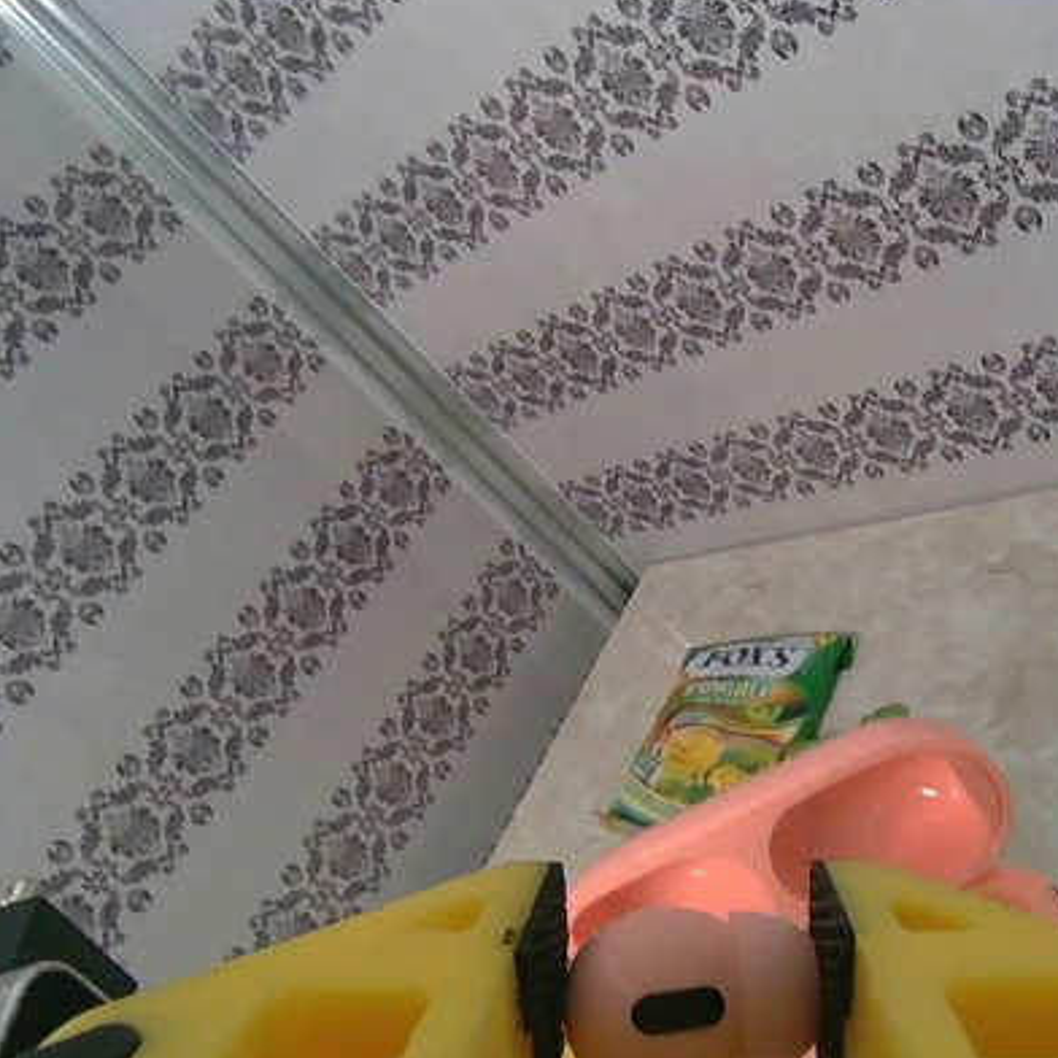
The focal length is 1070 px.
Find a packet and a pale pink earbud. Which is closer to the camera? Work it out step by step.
Packet: pixel (748, 697), depth ≈ 66.0 cm
Pale pink earbud: pixel (689, 1002), depth ≈ 8.3 cm
Comparison: 8.3 < 66.0
Closer to the camera: pale pink earbud
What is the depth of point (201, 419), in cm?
72.4
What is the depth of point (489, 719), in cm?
85.0
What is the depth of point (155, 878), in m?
0.66
